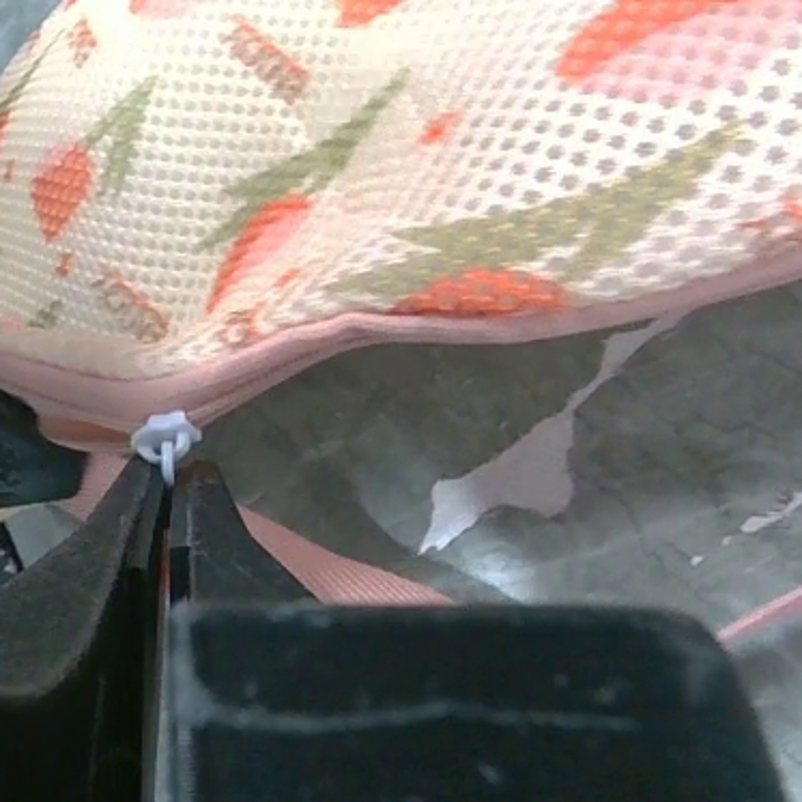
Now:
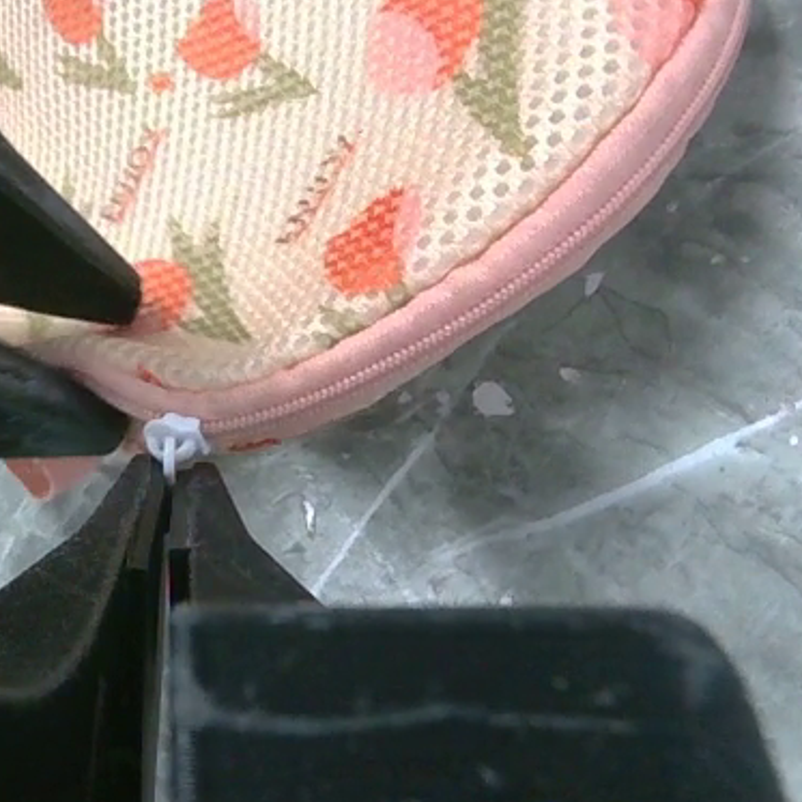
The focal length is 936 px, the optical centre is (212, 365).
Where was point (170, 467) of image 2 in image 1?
on the gripper
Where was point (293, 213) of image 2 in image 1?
hidden
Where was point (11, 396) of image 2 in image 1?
moved
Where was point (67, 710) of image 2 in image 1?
on the gripper
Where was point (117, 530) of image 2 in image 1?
on the gripper
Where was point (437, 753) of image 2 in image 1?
on the gripper
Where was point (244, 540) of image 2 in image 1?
on the gripper
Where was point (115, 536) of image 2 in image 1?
on the gripper
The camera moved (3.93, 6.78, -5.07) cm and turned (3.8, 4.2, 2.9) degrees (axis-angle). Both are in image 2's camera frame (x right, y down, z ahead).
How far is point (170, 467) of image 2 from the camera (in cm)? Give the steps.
In image 1: it moves with the camera, so can't triangulate
Depth by eye ≈ 13.4 cm
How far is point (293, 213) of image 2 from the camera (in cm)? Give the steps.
In image 1: hidden, so can't triangulate
Depth by eye ≈ 15.8 cm
